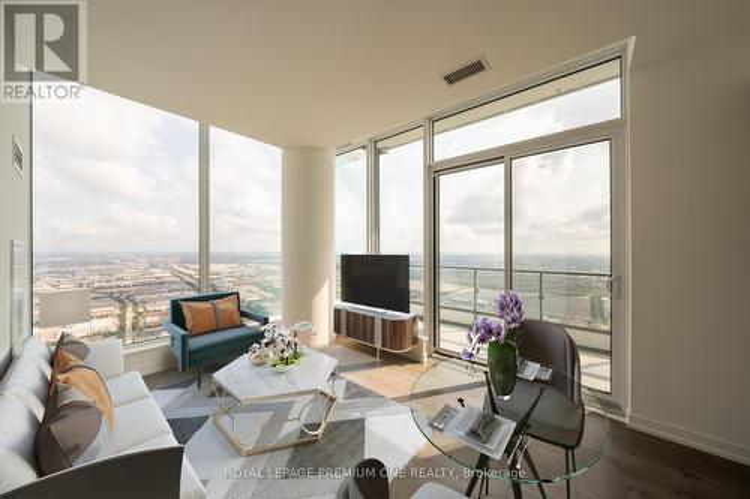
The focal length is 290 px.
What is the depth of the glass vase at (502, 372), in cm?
135.4
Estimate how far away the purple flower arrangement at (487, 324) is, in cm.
134.3
